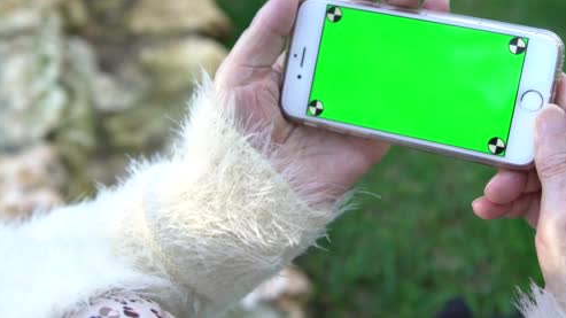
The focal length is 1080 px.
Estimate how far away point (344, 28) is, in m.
0.573
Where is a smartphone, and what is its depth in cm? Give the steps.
Position in the image: (420, 77)
Opposite edges: (287, 56), (551, 100)
Size in pixels = √((551 - 287)² + (100 - 56)²) = 268 px
Real size ≈ 13.9 cm
Depth = focal length · real size / size in pixels = 1080 · 13.9 / 268 = 56.0 cm
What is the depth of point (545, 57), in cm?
54.0
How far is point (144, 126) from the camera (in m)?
0.838
